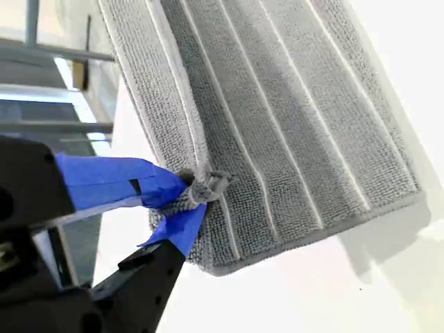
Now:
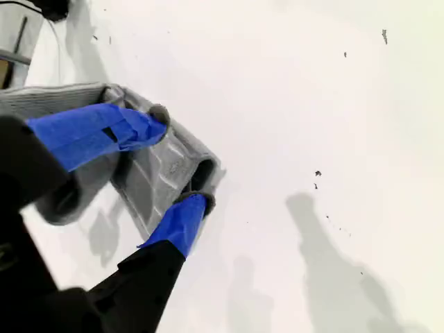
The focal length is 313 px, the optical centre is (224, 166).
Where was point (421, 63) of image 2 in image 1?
out of view
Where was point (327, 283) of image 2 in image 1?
out of view
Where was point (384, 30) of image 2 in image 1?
out of view
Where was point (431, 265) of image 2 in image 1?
out of view
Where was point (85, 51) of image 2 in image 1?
out of view
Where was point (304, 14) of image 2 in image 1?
out of view
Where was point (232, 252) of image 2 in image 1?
out of view
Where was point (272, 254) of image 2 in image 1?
out of view
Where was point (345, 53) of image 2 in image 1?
out of view
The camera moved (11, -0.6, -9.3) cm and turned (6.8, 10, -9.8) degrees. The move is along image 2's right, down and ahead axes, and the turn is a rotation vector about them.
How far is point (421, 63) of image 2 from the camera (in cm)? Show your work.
Match in image 1: out of view, so can't triangulate
Estimated depth ≈ 16.5 cm
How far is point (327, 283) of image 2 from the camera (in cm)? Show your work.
Match in image 1: out of view, so can't triangulate
Estimated depth ≈ 18.6 cm
